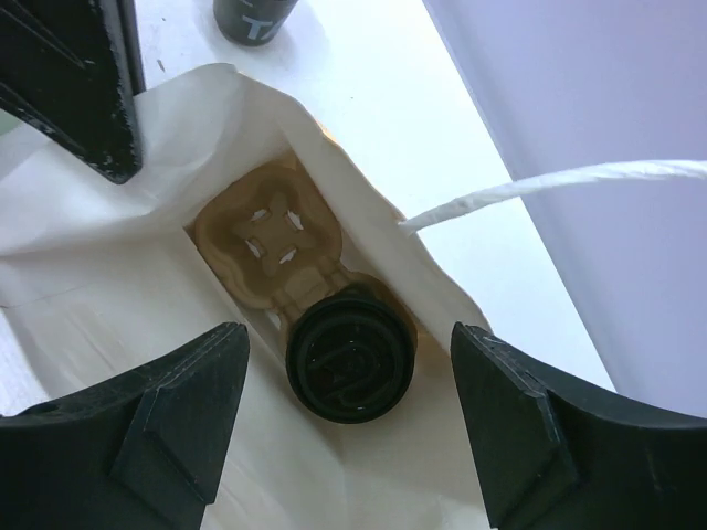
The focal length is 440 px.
I'd like the distance from the camera to point (x=282, y=31). 0.465 m.
I'd like the distance from the camera to point (x=698, y=200). 0.442 m.
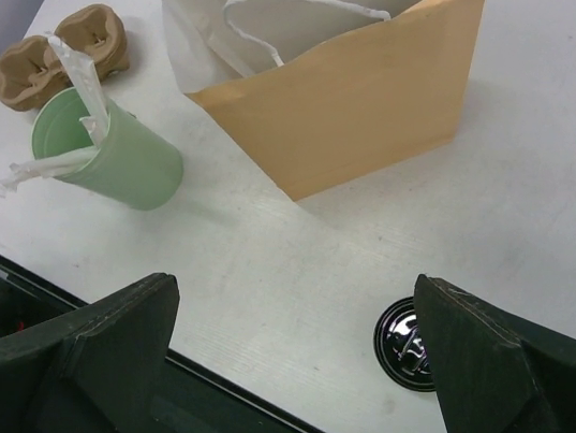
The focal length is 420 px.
I'd like the distance from the camera to point (x=531, y=316). 0.438 m.
I'd like the distance from the camera to point (x=544, y=248). 0.448 m.
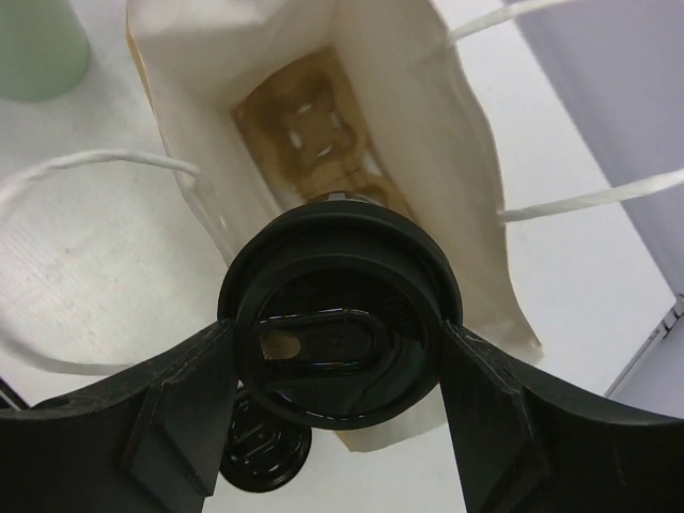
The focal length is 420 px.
I'd like the distance from the camera to point (x=504, y=384). 0.085 m.
I'd like the distance from the camera to point (x=407, y=291). 0.128 m.
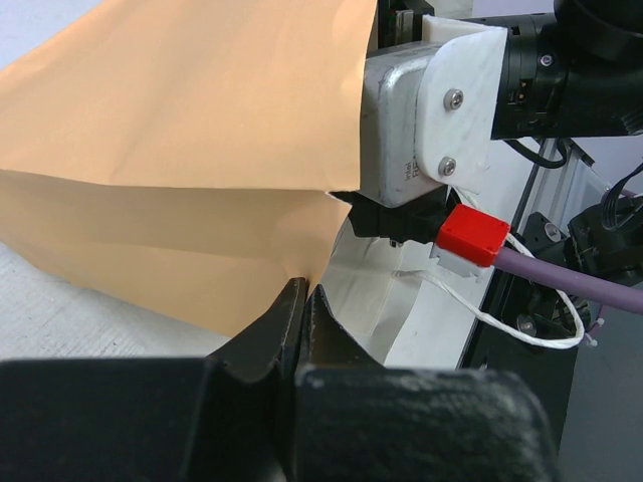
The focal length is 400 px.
I'd like the distance from the camera to point (x=598, y=185). 0.658 m.
I'd like the distance from the camera to point (x=311, y=203). 0.128 m.
